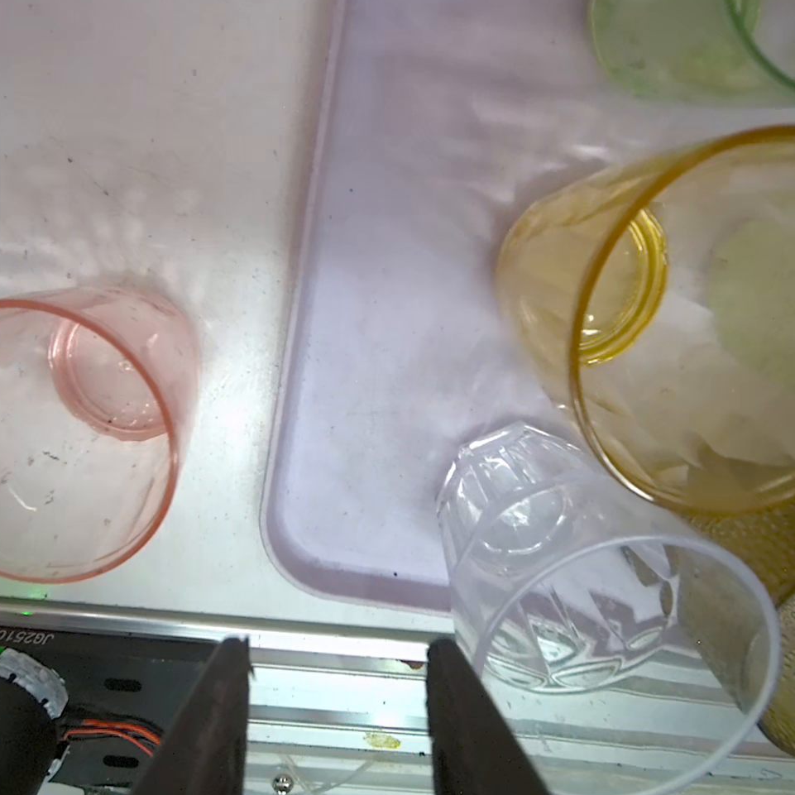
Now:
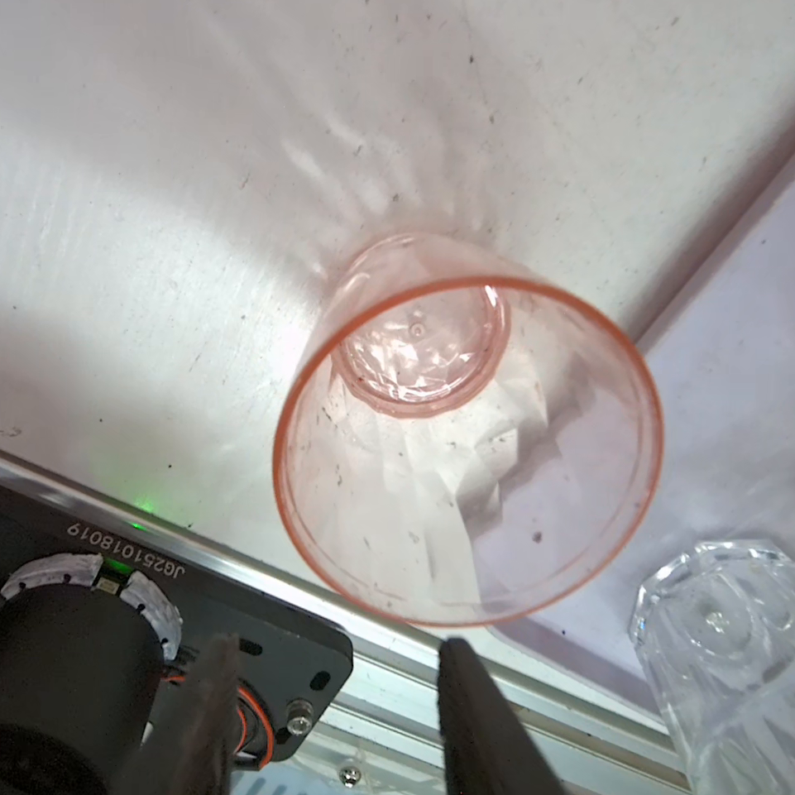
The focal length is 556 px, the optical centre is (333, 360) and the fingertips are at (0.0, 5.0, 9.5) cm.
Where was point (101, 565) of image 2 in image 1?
out of view
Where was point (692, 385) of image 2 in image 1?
[369, 319]
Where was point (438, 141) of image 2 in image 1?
[77, 224]
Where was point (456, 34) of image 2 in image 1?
[50, 148]
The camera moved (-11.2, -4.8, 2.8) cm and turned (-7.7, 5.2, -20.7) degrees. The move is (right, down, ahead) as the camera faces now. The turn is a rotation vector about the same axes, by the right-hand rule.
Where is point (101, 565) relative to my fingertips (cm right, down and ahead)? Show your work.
In image 1: out of view, so can't triangulate
Depth by eye ≈ 19.6 cm
Right of the camera ≈ -8.2 cm
Down from the camera ≈ 6.8 cm
Offset = (right, down, depth) − fingertips = (-8.2, 6.8, 19.6) − (0.0, 5.0, 9.5) = (-8.2, 1.8, 10.1) cm
Between the fingers? no
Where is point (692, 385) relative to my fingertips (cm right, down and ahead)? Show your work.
In image 1: (369, 319)
Lens distortion: small
Corrected for the turn = (369, 319) rotated by (7.7, -5.2, 20.7) degrees = (346, 251)
Shift in x = 346 − 692 = -346 px
Pixels from centre = 346 − 333 = 13 px
Depth = (focal length × move right − pixels from centre × move ahead) / shift = (556 × (-11.2) − 13 × 2.8) / (-346) = (-6227.2 − 36.4) / (-346) = -6263.6 / (-346) = 18.1 cm
Right of the camera = (x − centre x) × depth / focal length = (692 − 333) × 18.1 / 556 = 11.7 cm
Down from the camera = (y − centre y) × depth / focal length = (385 − 360) × 18.1 / 556 = 0.8 cm
Offset = (right, down, depth) − fingertips = (11.7, 0.8, 18.1) − (0.0, 5.0, 9.5) = (11.7, -4.2, 8.6) cm
Between the fingers? no
